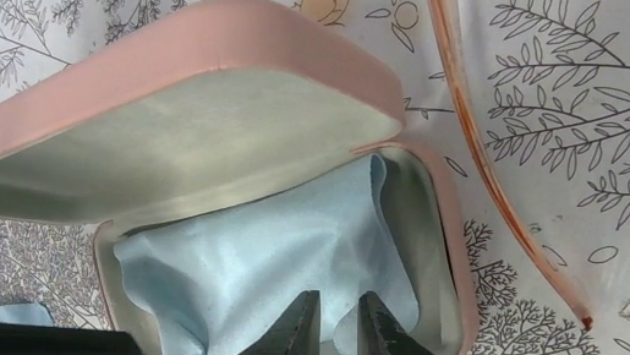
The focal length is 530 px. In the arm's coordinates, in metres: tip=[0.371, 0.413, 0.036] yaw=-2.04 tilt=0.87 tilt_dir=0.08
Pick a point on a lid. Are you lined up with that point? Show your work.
Lid: at (233, 99)
Spot straight below the gripper: (353, 292)
Offset right in the image ≈ -0.010 m
Offset up in the image ≈ 0.053 m
Image right, in the arm's axes = (cos(yaw), sin(yaw)) = (cos(-2.04), sin(-2.04)) = (-0.452, -0.892)
Image up, in the arm's axes = (-sin(yaw), cos(yaw)) = (0.892, -0.452)
Move = offset right * image right + offset up * image up = -0.010 * (-0.452, -0.892) + 0.053 * (0.892, -0.452) = (0.052, -0.015) m
Target = tip + move = (0.371, 0.413) + (0.052, -0.015) = (0.423, 0.398) m
Distance to move = sqrt(0.052^2 + (-0.015)^2) = 0.054 m
Lined up (within 0.02 m)? 0.054 >= 0.02, so no
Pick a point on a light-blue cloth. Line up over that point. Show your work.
Light-blue cloth: at (218, 268)
Spot straight below the gripper: (353, 292)
Offset right in the image ≈ -0.063 m
Offset up in the image ≈ -0.003 m
Image right, in the arm's axes = (cos(yaw), sin(yaw)) = (cos(-2.04), sin(-2.04)) = (-0.452, -0.892)
Image up, in the arm's axes = (-sin(yaw), cos(yaw)) = (0.892, -0.452)
Move = offset right * image right + offset up * image up = -0.063 * (-0.452, -0.892) + (-0.003) * (0.892, -0.452) = (0.026, 0.058) m
Target = tip + move = (0.371, 0.413) + (0.026, 0.058) = (0.397, 0.471) m
Distance to move = sqrt(0.026^2 + 0.058^2) = 0.064 m
Lined up before the move (within 0.02 m)? 0.064 >= 0.02, so no
